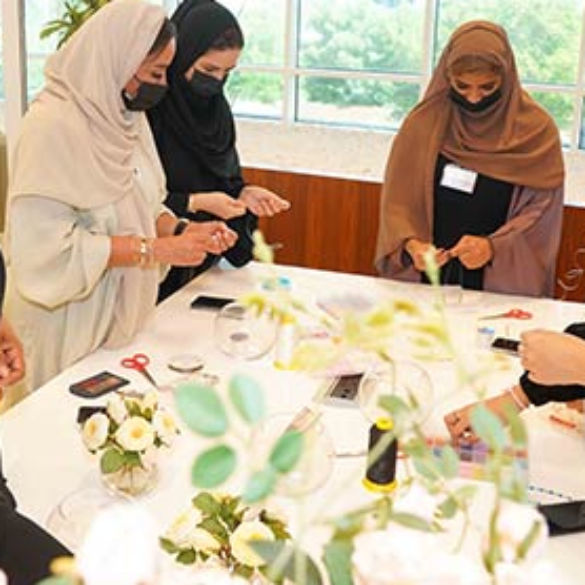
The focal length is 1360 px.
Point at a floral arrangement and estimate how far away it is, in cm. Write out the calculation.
Position in the image: (224, 533)
Edge pixels: (165, 533), (289, 533)
Size in the image = 289 - 165 = 124 px
Physical size: about 16.7 cm
Distance from the camera = focal length * physical size / size in the image = 1360 * 16.7 / 124 = 183.2 cm
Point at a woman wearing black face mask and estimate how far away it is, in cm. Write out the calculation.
Position in the image: (95, 194)
Edge pixels: (70, 362), (120, 1)
Size in the image = sqrt((120 - 70)^2 + (362 - 1)^2) = 364 px
Physical size: about 78.8 cm
Distance from the camera = focal length * physical size / size in the image = 1360 * 78.8 / 364 = 294.4 cm
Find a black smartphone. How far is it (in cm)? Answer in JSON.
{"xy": [573, 516], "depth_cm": 220.8}
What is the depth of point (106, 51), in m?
2.942
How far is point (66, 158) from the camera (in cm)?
285.0
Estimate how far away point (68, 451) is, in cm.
236.1
